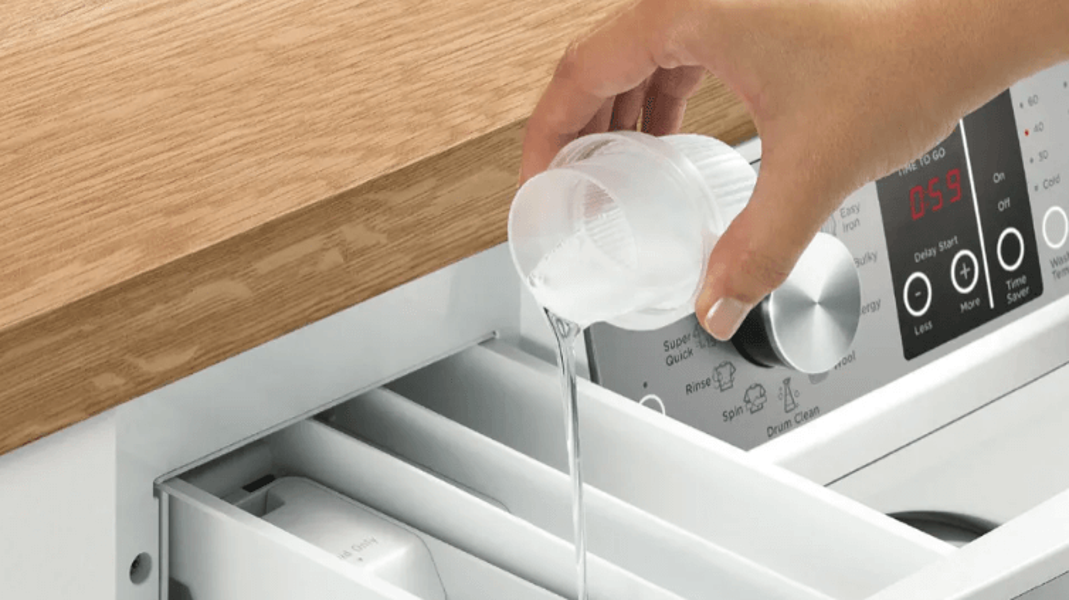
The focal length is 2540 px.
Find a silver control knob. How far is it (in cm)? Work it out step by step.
Position in the image: (807, 312)
Edge pixels: (766, 365), (851, 256)
Size in the image = sqrt((851 - 766)^2 + (365 - 256)^2) = 138 px
Physical size: about 5.0 cm
Distance = focal length * physical size / size in the image = 2540 * 5.0 / 138 = 92.0 cm
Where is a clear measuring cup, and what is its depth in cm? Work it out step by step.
Position in the image: (625, 226)
Edge pixels: (523, 277), (747, 163)
Size in the image = sqrt((747 - 523)^2 + (277 - 163)^2) = 251 px
Physical size: about 7.5 cm
Distance = focal length * physical size / size in the image = 2540 * 7.5 / 251 = 75.9 cm
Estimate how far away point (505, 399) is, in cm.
91.0
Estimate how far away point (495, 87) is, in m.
0.845
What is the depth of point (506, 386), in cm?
90.5
